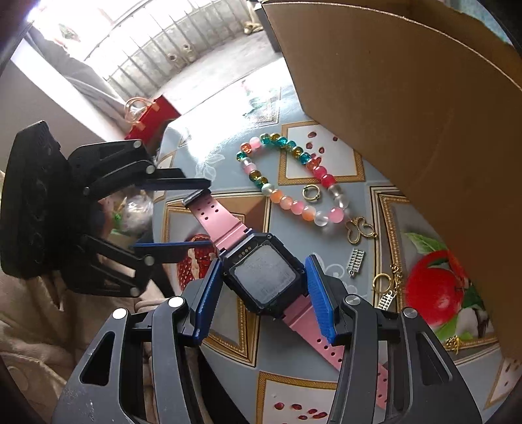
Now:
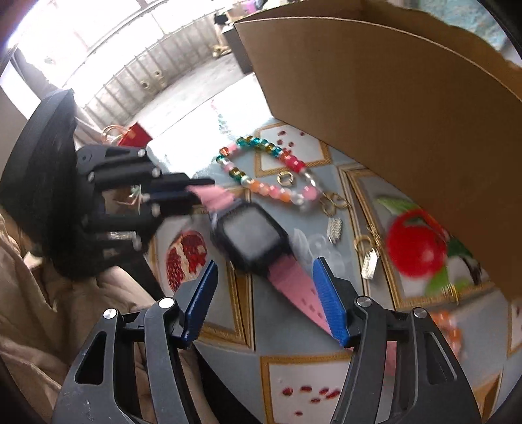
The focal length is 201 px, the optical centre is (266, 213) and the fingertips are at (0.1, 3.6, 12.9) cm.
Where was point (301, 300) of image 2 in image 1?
[308, 334]
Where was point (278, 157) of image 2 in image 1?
[306, 164]
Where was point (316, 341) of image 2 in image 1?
[315, 367]
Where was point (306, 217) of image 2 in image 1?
[328, 240]
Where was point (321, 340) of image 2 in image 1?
[319, 366]
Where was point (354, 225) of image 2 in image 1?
[377, 259]
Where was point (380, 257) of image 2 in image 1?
[396, 298]
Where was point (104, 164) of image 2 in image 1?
[99, 166]
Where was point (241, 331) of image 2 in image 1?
[244, 346]
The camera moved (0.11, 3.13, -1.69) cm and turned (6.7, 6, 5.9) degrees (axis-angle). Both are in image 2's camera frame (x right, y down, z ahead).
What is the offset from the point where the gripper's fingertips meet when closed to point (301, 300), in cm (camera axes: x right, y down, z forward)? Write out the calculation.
Match in image 1: (308, 334)
Lens distortion: too large to triangulate
Depth by eye: about 12.9 cm
Right of the camera: about 2.5 cm
Down from the camera: about 6.1 cm
From the fingertips = (right, down, depth) - fingertips = (2.5, 6.1, 12.9) - (0.1, 3.6, 12.9) = (2.4, 2.5, 0.0) cm
Between the fingers? no
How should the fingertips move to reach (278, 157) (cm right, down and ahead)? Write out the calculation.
Match in image 1: (306, 164)
Lens distortion: small
Without the rotation = (306, 164) rotated by (-6.7, -6, -5.9) degrees = (280, 186)
Parallax in y = 186 - 157 = 29 px
Pixels from centre = 186 - 213 = -27 px
Depth = (focal length * move down - pixels from centre * move ahead) / parallax = (201 * 3.13 - (-27) * (-1.69)) / 29 = (629.13 - 45.63) / 29 = 583.5 / 29 = 20.1 cm
Right of the camera: about 1.3 cm
Down from the camera: about -5.9 cm
From the fingertips = (right, down, depth) - fingertips = (1.3, -5.9, 20.1) - (0.1, 3.6, 12.9) = (1.2, -9.5, 7.2) cm
Between the fingers? no
